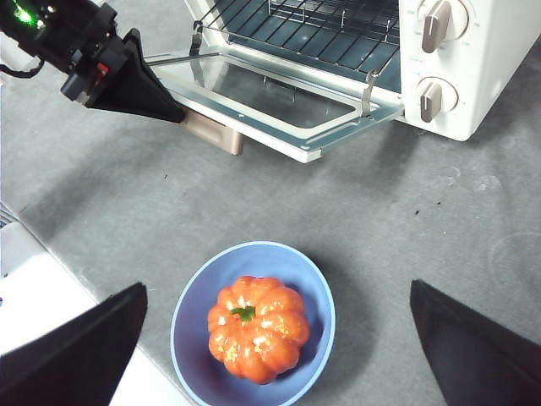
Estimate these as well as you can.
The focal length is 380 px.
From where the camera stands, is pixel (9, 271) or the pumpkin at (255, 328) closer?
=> The pumpkin at (255, 328)
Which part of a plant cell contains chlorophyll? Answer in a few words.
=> The chloroplasts
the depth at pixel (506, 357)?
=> 7.7 cm
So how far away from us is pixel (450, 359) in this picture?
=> 9.7 cm
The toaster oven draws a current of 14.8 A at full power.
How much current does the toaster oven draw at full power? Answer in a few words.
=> 14.8 A
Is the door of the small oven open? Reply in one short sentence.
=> Yes, the oven door is open.
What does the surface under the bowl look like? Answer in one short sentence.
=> It is a plain grey surface with a few small marks.
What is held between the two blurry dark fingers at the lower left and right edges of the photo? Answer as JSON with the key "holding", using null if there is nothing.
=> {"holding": null}
